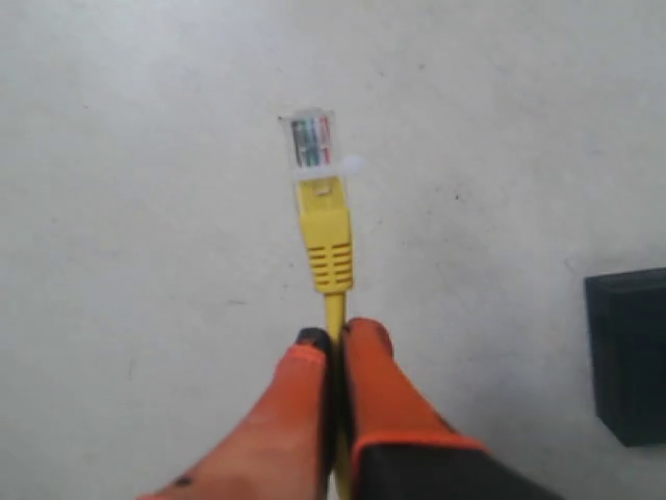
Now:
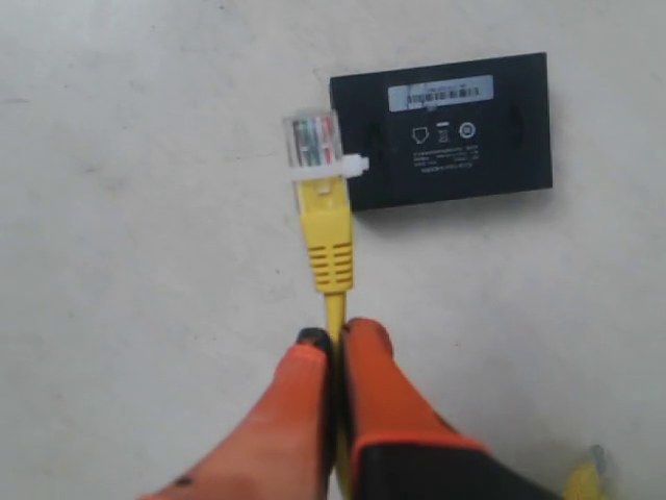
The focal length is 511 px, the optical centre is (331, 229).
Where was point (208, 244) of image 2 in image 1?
hidden
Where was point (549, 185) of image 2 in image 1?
out of view
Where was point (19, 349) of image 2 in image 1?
out of view
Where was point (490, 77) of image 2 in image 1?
out of view
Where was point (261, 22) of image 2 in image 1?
[503, 206]
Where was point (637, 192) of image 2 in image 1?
out of view
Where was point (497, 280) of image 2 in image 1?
out of view
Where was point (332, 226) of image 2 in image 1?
moved
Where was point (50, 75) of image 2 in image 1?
[265, 275]
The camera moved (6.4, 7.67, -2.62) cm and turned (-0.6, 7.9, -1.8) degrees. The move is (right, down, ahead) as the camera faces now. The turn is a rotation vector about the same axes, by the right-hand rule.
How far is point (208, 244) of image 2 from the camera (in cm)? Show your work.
Same point in image 1: hidden, so can't triangulate
Depth by eye ≈ 22.4 cm
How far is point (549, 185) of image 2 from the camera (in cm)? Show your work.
Same point in image 1: out of view, so can't triangulate
Depth by eye ≈ 20.3 cm
